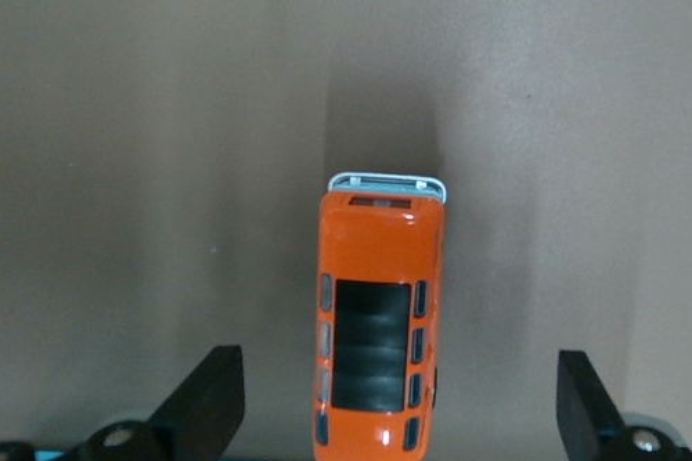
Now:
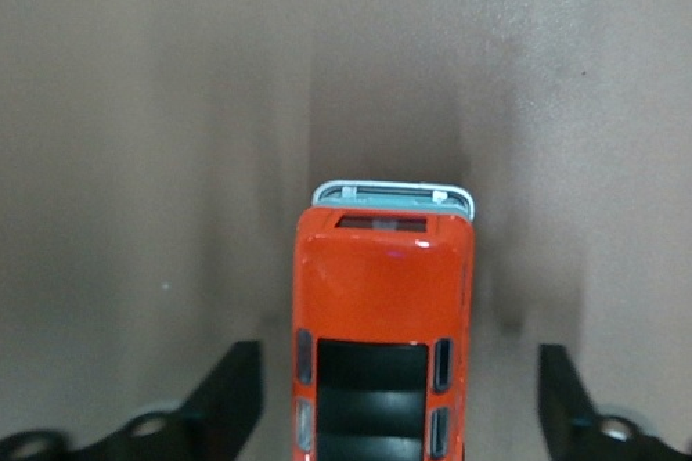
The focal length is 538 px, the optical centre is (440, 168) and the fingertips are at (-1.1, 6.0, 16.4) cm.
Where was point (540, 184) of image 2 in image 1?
[496, 177]
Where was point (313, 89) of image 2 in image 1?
[327, 103]
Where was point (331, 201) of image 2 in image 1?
[343, 187]
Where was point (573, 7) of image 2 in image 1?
[522, 47]
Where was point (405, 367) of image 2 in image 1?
[394, 299]
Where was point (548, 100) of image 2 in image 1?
[502, 115]
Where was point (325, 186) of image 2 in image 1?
[338, 176]
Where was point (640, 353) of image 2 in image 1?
[568, 304]
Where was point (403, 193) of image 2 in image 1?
[394, 182]
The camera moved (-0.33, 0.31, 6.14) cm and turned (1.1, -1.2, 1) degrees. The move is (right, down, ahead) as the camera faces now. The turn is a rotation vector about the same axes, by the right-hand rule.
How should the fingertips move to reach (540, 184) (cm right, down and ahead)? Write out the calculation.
In image 1: (496, 177)
Lens distortion: small
Without the rotation = (496, 177) rotated by (-1.1, 1.2, -1) degrees = (508, 186)
Disparity in x = 508 - 540 = -32 px
Pixels from centre = 508 - 440 = 68 px
Depth = (focal length * move right - pixels from centre * move ahead) / disparity = (538 * (-0.33) - 68 * 6.14) / (-32) = (-177.54 - 417.52) / (-32) = -595.06 / (-32) = 18.6 cm
Right of the camera = (x - centre x) * depth / focal length = (540 - 440) * 18.6 / 538 = 3.5 cm
Down from the camera = (y - centre y) * depth / focal length = (184 - 168) * 18.6 / 538 = 0.6 cm
Offset = (right, down, depth) - fingertips = (3.5, 0.6, 18.6) - (-1.1, 6.0, 16.4) = (4.6, -5.4, 2.2) cm
Between the fingers? no
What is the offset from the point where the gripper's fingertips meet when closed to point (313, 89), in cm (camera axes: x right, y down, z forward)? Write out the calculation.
In image 1: (327, 103)
Lens distortion: small
Without the rotation = (327, 103) rotated by (-1.1, 1.2, -1) degrees = (338, 116)
Disparity in y = 116 - 89 = 27 px
Pixels from centre = 116 - 168 = -52 px
Depth = (focal length * move down - pixels from centre * move ahead) / disparity = (538 * 0.31 - (-52) * 6.14) / 27 = (166.78 - (-319.28)) / 27 = 486.06 / 27 = 18.0 cm
Right of the camera = (x - centre x) * depth / focal length = (313 - 440) * 18.0 / 538 = -4.2 cm
Down from the camera = (y - centre y) * depth / focal length = (89 - 168) * 18.0 / 538 = -2.6 cm
Offset = (right, down, depth) - fingertips = (-4.2, -2.6, 18.0) - (-1.1, 6.0, 16.4) = (-3.1, -8.6, 1.6) cm
Between the fingers? no
